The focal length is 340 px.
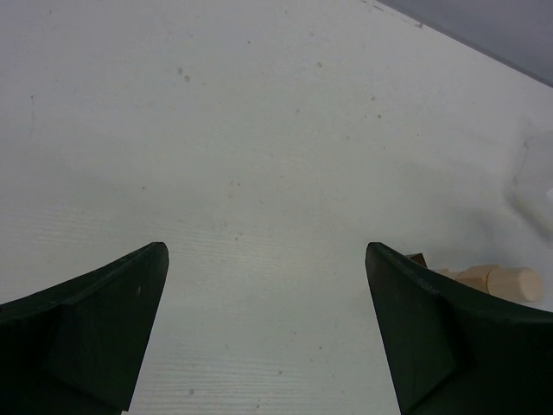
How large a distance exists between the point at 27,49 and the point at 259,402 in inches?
15.46

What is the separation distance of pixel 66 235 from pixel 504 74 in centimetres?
74.4

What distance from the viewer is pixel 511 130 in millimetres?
591

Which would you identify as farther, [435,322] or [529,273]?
[529,273]

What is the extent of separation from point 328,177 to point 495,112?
38.7 centimetres

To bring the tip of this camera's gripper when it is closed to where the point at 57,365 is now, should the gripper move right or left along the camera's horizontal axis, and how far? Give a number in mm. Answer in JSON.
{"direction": "left", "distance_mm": 47}

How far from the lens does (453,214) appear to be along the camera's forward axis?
48.0 cm

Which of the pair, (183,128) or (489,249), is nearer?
(183,128)

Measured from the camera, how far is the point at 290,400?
32.7cm

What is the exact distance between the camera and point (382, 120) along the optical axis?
1.533ft

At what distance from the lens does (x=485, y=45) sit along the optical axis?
2.033 ft

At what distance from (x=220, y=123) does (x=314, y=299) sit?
21.7cm

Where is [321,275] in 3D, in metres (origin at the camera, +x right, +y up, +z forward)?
(0.044, -0.072, 0.373)

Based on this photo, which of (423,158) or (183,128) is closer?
(183,128)

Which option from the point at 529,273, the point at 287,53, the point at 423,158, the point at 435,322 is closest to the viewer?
the point at 435,322

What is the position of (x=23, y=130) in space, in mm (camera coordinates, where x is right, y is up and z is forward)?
(-226, 69, 291)

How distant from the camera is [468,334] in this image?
64mm

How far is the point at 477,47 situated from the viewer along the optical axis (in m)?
0.619

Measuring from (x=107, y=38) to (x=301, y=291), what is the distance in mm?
330

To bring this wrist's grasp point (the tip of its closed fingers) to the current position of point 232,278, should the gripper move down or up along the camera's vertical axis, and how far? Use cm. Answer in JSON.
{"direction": "down", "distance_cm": 4.3}

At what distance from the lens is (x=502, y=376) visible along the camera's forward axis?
2.21 inches

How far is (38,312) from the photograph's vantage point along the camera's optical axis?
7.7cm

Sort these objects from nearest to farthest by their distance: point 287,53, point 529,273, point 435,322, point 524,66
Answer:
point 435,322 < point 529,273 < point 287,53 < point 524,66

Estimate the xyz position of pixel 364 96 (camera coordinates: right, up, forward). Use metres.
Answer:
(0.114, 0.157, 0.464)

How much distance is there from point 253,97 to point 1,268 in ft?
0.950

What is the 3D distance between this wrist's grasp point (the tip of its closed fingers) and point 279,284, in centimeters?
20.9

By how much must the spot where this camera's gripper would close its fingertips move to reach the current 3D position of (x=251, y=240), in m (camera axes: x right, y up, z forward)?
(-0.023, -0.007, 0.202)
